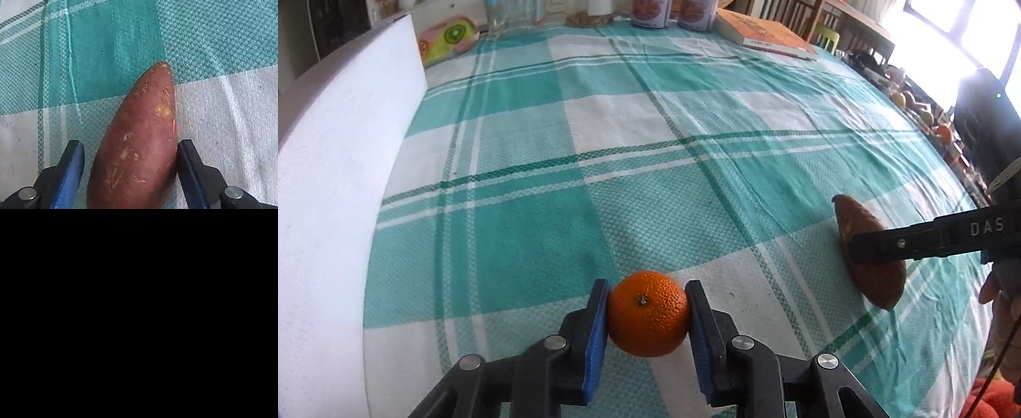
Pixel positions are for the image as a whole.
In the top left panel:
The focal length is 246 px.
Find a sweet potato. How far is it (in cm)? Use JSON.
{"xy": [135, 156], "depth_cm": 9.9}
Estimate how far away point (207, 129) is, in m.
0.119
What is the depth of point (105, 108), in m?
0.148
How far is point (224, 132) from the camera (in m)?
0.115
